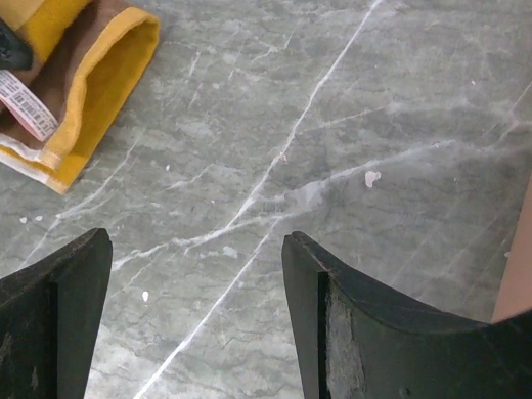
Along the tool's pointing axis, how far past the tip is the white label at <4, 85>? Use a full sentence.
Projected onto the approach axis, the distance from the fingertips to the white label at <4, 85> comes to 118 mm.
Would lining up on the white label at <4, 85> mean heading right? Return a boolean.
False
